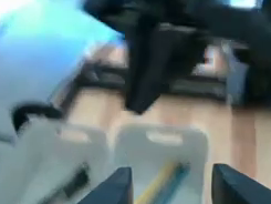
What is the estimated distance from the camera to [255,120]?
26.01 inches

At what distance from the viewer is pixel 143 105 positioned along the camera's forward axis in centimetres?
31.5

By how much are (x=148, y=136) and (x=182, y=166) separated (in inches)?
2.85

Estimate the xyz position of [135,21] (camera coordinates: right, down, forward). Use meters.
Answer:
(0.000, -0.068, 0.311)

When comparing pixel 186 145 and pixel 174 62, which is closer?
pixel 174 62

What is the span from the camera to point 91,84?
0.760m

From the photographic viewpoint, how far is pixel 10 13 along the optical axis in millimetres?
3084

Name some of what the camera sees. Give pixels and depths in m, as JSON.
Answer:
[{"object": "pencils", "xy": [162, 198], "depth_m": 0.541}, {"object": "pens", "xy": [58, 197], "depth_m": 0.544}]

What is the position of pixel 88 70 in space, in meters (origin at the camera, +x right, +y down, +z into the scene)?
(-0.101, -0.067, 0.785)

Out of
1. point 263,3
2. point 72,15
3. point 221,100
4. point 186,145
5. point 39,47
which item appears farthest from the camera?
point 72,15

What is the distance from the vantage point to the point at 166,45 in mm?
292

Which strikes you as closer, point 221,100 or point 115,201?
point 115,201

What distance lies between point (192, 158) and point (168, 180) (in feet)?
0.180

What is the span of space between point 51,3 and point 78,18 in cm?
40.3

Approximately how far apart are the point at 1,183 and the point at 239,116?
429 mm

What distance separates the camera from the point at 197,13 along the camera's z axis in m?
0.291

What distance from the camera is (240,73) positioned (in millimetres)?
730

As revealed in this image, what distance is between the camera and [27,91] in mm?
2220
